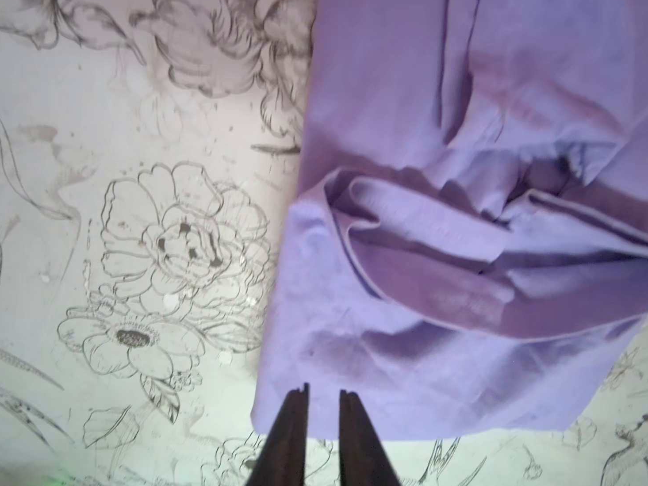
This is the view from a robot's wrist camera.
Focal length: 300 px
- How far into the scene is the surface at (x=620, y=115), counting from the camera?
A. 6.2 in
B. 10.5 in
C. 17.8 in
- A
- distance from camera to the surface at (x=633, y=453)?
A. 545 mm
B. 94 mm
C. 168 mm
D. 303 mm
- D
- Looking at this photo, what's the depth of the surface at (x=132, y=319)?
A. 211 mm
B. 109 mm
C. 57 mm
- A
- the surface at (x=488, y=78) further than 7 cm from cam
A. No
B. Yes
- B
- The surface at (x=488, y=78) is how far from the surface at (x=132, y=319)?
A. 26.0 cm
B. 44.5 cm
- A
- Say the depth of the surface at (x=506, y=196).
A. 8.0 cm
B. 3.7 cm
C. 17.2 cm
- C
